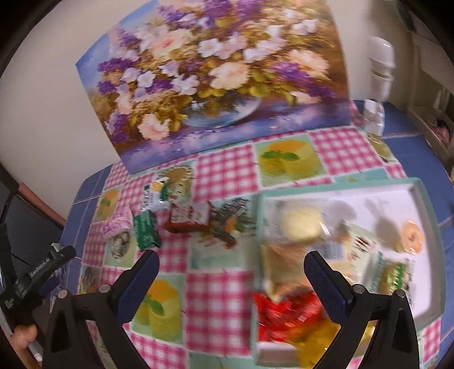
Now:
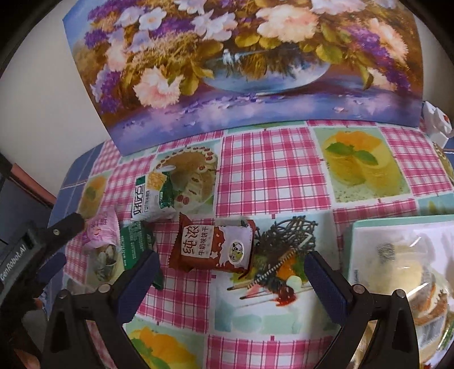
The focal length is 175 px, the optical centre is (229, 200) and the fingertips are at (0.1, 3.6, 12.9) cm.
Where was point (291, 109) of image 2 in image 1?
[240, 134]
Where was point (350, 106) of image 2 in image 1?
[281, 123]
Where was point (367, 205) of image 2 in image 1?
[283, 185]
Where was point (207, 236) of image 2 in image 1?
[185, 211]
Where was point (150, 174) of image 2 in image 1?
[153, 183]
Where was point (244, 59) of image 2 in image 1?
[205, 105]
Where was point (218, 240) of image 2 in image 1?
[190, 211]
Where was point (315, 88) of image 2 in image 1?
[254, 116]
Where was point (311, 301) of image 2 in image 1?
[246, 244]
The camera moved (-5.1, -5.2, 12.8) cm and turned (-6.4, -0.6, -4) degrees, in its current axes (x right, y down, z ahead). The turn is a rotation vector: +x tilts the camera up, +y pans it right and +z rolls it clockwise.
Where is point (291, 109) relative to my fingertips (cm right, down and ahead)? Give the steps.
Same point in image 1: (240, 134)
Lens distortion: too large to triangulate
Estimated depth ~ 21.1 cm
Right of the camera ~ 8.7 cm
Down from the camera ~ -12.7 cm
From the fingertips = (right, down, depth) - fingertips = (8.7, -12.7, 21.1) - (0.1, 3.6, 12.9) = (8.6, -16.3, 8.2) cm
Between the fingers? no
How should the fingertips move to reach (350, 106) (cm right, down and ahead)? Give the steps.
Same point in image 1: (281, 123)
Lens distortion: too large to triangulate
Estimated depth ~ 18.2 cm
Right of the camera ~ 17.5 cm
Down from the camera ~ -13.6 cm
From the fingertips = (right, down, depth) - fingertips = (17.5, -13.6, 18.2) - (0.1, 3.6, 12.9) = (17.4, -17.2, 5.3) cm
Between the fingers? no
